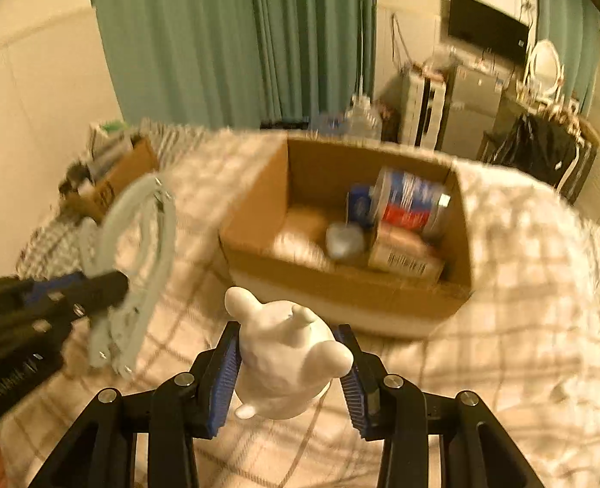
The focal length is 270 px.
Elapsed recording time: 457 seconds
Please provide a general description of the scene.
A black gripper holds a glossy white figurine above a bed in an indoor room. An open box containing packaged items rests on the bed behind it. Curtains, a dark screen and various furnishings are visible in the background.
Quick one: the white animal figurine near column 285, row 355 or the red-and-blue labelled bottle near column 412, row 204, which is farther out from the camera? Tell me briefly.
It's the red-and-blue labelled bottle.
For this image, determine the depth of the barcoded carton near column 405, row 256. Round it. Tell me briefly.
Looks like 24 centimetres.
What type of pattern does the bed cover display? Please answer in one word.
Checked
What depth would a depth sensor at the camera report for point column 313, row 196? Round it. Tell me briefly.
About 39 centimetres from the camera.
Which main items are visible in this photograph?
The photograph shows a white figurine, black gripper jaws, an open cardboard box holding several items, a bed with a patterned cover, curtains and a wall-mounted screen.
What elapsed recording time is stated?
The stated elapsed recording time is 457 seconds.
